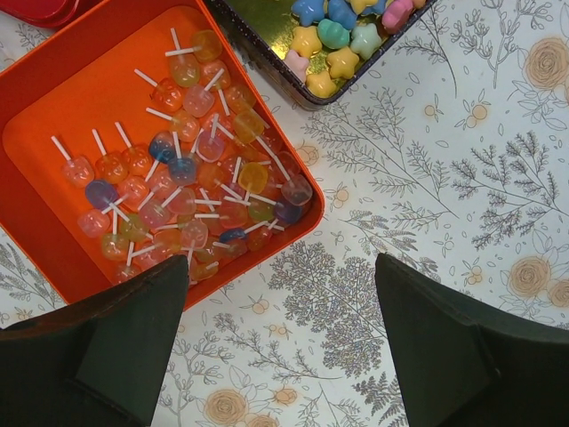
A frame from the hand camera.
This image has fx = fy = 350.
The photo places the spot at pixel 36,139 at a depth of 26.2 centimeters.
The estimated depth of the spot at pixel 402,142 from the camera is 28.5 centimeters.
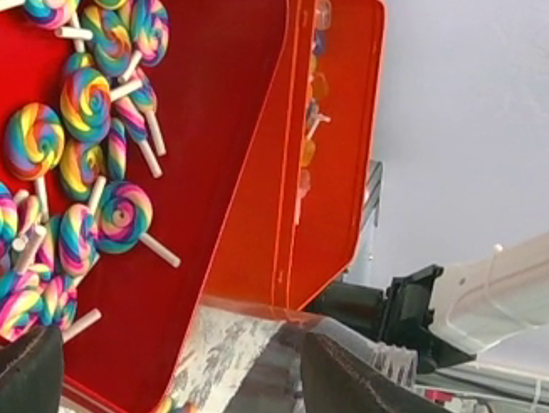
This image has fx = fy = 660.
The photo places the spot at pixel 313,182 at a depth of 51.2 centimeters.
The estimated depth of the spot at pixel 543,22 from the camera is 75.1 centimeters.
